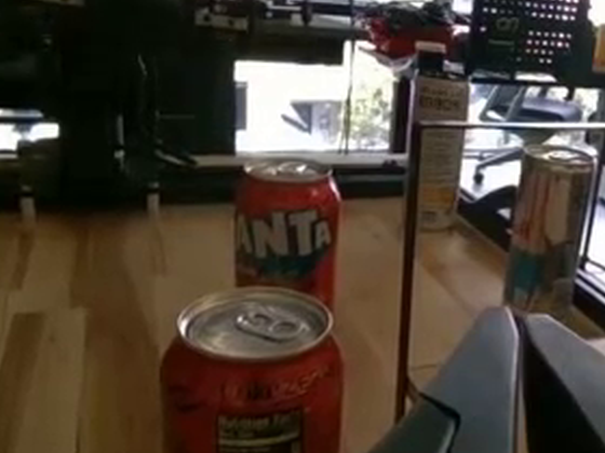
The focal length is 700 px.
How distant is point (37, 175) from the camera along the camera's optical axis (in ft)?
2.40

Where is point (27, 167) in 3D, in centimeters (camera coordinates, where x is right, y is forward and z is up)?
(-25.2, 74.1, 5.7)

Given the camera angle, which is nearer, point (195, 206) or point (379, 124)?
point (195, 206)

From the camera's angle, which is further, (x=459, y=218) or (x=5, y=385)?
(x=459, y=218)

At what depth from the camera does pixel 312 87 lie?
317.3 cm

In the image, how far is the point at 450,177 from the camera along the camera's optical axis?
69.1cm

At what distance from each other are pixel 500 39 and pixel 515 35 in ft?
0.19

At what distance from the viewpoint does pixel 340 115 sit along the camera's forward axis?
3225 millimetres

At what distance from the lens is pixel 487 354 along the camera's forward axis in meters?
0.08

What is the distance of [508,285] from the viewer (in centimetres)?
50.8

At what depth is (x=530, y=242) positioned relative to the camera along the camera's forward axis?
48.3 cm

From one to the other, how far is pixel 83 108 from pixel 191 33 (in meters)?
0.17

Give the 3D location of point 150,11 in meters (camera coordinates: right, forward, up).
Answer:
(-0.101, 0.521, 0.149)

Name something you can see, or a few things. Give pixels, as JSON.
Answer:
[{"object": "red can", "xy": [253, 378]}]

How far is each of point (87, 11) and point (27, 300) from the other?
0.21 m

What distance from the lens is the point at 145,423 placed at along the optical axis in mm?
413

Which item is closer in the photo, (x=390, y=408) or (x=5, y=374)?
(x=390, y=408)

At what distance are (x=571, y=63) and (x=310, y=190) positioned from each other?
2341mm
